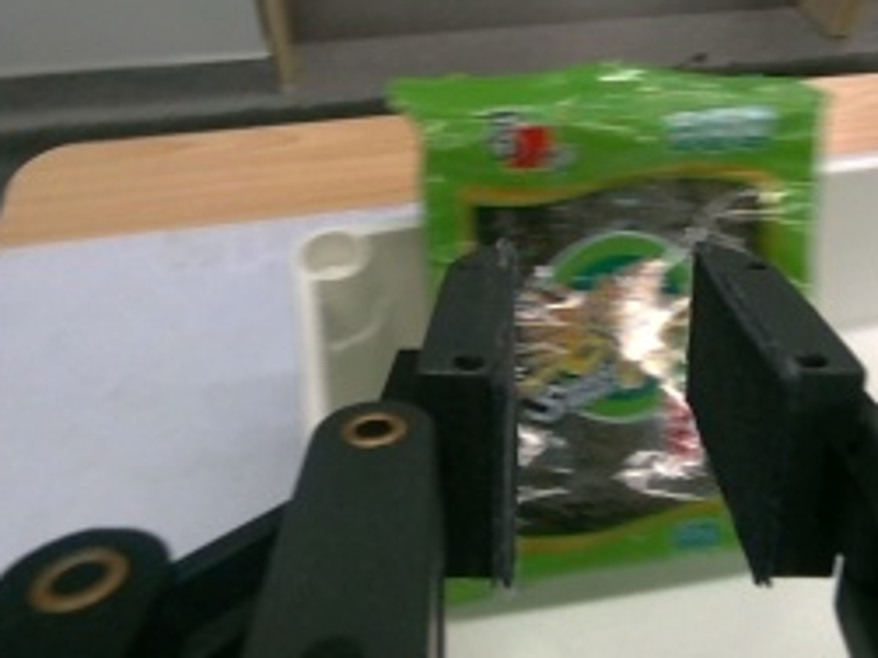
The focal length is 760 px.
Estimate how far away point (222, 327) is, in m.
0.275
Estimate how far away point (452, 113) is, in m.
0.184
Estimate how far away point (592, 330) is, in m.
0.201
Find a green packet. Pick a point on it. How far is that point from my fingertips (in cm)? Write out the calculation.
Where the fingertips would meet: pixel (591, 316), depth: about 11.4 cm
Green packet: pixel (603, 166), depth: about 19.3 cm
Ahead = object depth - fingertip depth = 19.3 - 11.4 = 7.9 cm
Right of the fingertips: about 1.0 cm
Down from the fingertips: about -3.3 cm
Total distance = sqrt(ahead^2 + right^2 + down^2) = sqrt(7.9^2 + 1.0^2 + (-3.3)^2) = 8.6 cm
